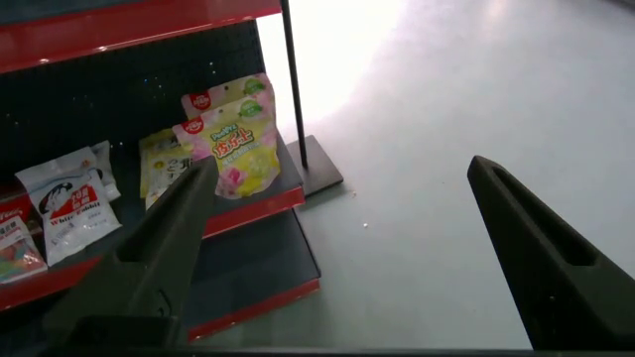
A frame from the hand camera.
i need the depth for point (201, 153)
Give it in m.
Estimated at 0.604m.
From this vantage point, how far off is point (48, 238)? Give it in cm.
I'd estimate 63.3cm.
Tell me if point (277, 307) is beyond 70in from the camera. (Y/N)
N
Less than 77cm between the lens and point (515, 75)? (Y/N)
N
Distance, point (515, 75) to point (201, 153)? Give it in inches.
Just about 69.3in.
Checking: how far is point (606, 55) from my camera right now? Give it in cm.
Roughly 183.7cm.
